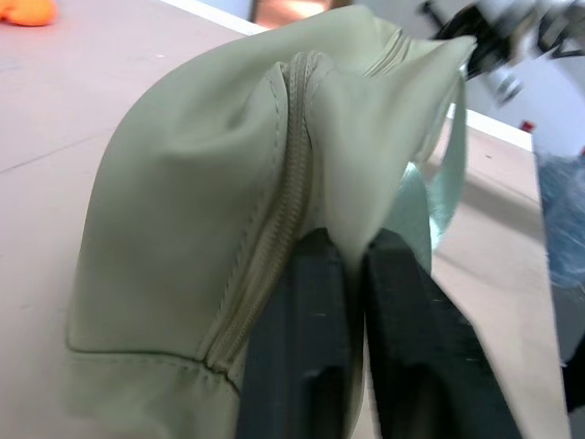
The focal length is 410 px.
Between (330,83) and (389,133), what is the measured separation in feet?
0.06

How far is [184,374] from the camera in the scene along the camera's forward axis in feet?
0.35

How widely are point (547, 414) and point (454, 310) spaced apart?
0.729ft

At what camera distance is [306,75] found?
102 mm

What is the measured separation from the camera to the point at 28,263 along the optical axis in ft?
0.73

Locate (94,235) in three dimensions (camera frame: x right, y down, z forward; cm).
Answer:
(-4.7, 0.4, 10.0)

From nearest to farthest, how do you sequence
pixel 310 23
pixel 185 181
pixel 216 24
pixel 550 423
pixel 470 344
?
pixel 470 344
pixel 185 181
pixel 310 23
pixel 550 423
pixel 216 24

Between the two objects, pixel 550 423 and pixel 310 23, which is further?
pixel 550 423

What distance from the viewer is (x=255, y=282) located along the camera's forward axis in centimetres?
10.0

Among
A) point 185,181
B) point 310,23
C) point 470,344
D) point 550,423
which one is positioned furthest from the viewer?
point 550,423

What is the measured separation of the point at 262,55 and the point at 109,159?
0.05 metres

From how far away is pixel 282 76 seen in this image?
0.10 m

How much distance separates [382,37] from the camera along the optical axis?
15.3cm

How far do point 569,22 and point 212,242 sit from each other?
1.154 ft

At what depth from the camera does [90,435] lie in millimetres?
161

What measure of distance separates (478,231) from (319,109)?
322mm

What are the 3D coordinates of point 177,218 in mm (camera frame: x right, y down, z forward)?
(-26, 0, 95)

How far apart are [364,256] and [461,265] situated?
27.2 cm

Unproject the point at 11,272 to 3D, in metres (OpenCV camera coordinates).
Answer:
(-0.147, 0.028, 0.217)

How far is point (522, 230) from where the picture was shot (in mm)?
391

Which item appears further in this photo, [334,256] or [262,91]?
[262,91]

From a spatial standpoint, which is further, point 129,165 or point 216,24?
point 216,24

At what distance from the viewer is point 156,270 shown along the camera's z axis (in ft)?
0.33
